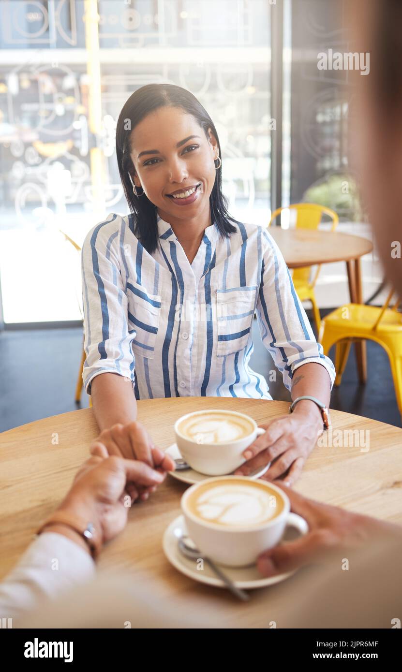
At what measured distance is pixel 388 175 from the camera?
0.40 meters

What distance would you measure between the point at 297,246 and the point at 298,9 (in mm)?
2012

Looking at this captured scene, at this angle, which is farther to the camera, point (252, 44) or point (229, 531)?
point (252, 44)

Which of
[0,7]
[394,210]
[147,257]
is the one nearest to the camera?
[394,210]

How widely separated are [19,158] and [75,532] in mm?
3767

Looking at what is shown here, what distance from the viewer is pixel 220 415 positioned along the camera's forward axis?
93 cm

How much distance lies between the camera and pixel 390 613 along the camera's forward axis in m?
0.56

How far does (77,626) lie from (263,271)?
1.03 meters

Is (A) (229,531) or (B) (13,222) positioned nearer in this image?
(A) (229,531)

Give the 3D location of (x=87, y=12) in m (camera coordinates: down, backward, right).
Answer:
(-2.09, -3.90, -0.73)

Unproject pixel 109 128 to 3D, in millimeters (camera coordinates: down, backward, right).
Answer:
(-1411, -4117, -625)

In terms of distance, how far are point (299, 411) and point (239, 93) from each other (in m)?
3.65

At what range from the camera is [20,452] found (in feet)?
3.38

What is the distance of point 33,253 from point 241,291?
3.13 metres

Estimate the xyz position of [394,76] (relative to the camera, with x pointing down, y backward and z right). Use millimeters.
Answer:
(-169, -395, 126)

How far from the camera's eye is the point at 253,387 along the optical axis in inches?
58.6

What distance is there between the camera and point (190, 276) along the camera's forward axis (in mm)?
1434

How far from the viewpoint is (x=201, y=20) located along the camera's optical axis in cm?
405

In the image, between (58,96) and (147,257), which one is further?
(58,96)

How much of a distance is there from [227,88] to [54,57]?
117 centimetres

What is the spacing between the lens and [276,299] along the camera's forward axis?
1.41m

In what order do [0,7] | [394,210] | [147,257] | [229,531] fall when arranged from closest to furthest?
[394,210], [229,531], [147,257], [0,7]

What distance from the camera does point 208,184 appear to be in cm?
148
